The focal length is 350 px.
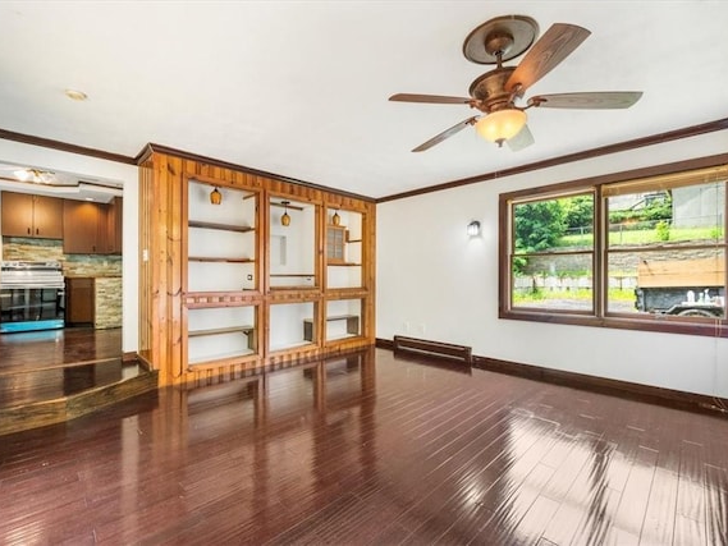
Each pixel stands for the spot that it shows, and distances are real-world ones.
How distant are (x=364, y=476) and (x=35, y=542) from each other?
5.35 feet

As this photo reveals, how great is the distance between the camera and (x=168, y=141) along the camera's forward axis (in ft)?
12.2

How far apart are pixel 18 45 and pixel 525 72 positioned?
300 centimetres

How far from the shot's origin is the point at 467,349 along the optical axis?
5.08 m

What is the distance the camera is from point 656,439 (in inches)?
106

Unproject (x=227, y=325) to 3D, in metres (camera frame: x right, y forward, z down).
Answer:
(-1.95, 4.93, 0.74)

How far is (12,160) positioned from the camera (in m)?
3.50

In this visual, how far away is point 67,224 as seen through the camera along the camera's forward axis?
21.5ft

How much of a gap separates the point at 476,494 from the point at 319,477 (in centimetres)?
94

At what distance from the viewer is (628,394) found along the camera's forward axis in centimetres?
372

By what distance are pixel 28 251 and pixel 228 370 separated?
16.8 ft

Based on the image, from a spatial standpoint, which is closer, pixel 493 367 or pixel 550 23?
pixel 550 23

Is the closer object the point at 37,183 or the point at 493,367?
the point at 493,367

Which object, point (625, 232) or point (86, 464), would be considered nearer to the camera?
point (86, 464)

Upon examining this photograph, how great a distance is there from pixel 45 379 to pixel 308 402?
2619mm

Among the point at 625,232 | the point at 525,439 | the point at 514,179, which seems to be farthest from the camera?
the point at 514,179

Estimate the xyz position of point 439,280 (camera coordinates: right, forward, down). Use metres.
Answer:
(1.19, 5.50, 0.12)

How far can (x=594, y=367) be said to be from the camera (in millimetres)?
4060

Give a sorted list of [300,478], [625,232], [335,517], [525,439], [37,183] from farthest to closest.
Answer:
1. [37,183]
2. [625,232]
3. [525,439]
4. [300,478]
5. [335,517]

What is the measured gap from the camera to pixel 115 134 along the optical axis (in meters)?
3.51

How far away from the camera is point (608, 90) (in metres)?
2.66

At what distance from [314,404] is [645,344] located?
3.55 m

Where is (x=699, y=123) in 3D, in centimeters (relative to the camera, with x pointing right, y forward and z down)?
(319, 333, -143)
